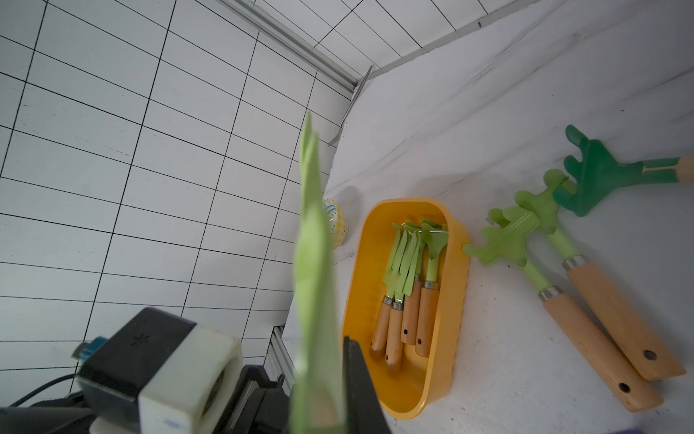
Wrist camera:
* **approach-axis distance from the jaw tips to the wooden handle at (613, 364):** 6 centimetres
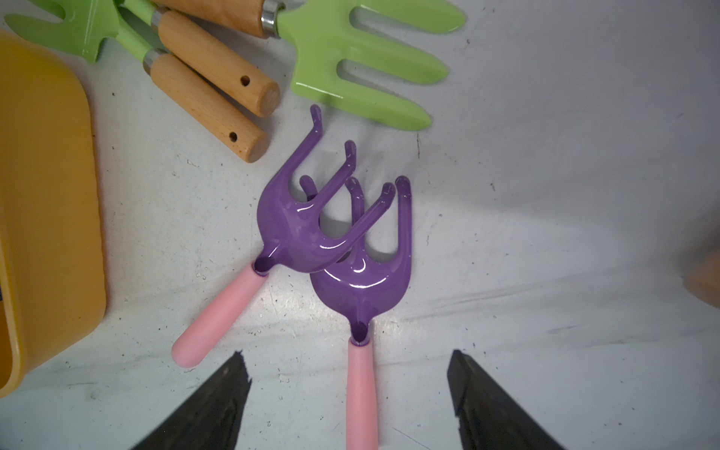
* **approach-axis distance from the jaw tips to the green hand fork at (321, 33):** 12 centimetres
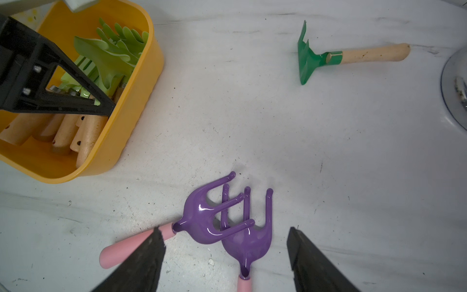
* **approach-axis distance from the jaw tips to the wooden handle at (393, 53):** 20 centimetres
